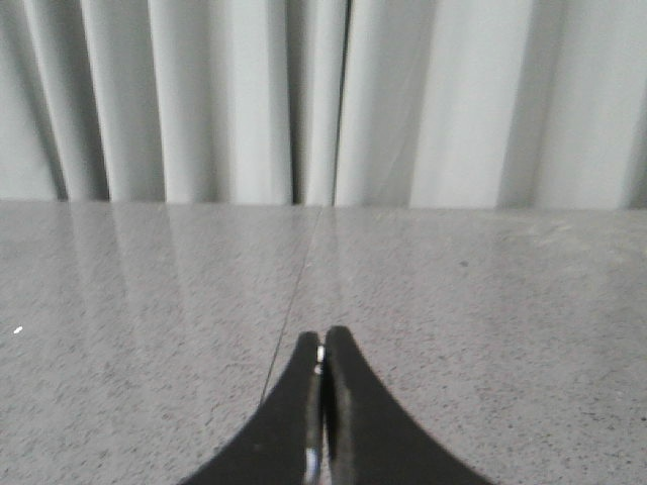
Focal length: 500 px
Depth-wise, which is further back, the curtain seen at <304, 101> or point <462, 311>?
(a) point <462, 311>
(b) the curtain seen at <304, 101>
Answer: (b)
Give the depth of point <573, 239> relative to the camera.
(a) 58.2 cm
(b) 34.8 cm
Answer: (a)
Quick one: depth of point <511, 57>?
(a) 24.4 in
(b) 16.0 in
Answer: (a)
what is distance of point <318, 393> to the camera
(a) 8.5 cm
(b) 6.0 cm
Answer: (a)
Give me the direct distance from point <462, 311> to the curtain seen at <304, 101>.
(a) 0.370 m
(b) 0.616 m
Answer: (a)
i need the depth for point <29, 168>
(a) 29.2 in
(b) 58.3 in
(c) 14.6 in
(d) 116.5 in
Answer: (a)
